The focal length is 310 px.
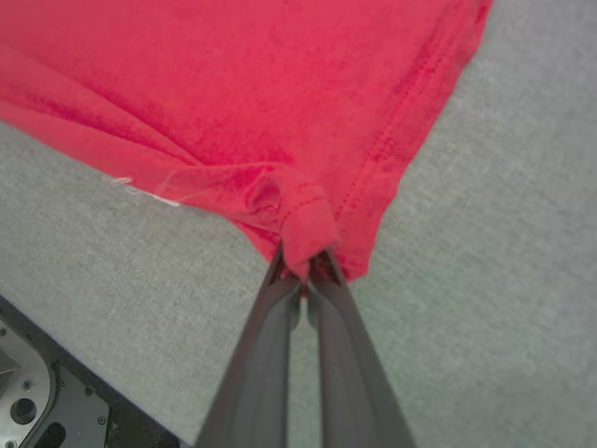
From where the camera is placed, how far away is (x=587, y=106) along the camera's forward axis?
0.131 metres

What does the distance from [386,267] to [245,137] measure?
0.256 ft

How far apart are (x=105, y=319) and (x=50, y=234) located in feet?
0.149

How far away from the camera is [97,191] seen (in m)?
0.131

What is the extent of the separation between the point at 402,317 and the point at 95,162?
0.472ft

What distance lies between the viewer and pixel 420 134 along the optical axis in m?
0.127

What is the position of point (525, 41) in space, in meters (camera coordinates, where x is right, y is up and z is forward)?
(0.103, 0.083, 0.134)

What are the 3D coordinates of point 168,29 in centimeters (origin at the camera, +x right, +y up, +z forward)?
(-5.8, 8.6, 13.2)

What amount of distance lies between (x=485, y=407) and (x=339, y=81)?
0.144 m

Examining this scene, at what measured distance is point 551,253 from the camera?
123 mm

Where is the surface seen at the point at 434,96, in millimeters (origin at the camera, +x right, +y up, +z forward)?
(57, 54, 128)

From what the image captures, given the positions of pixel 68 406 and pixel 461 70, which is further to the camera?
pixel 68 406

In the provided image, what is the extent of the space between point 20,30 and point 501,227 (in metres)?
0.234

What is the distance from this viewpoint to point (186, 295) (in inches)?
5.01

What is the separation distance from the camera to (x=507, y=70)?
0.131m

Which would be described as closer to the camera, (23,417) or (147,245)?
(147,245)

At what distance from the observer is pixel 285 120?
12.7cm

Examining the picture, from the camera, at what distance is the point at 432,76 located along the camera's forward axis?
0.419 ft

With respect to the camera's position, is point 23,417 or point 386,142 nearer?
point 386,142

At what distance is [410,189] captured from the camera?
0.126 m

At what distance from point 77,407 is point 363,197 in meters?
0.364
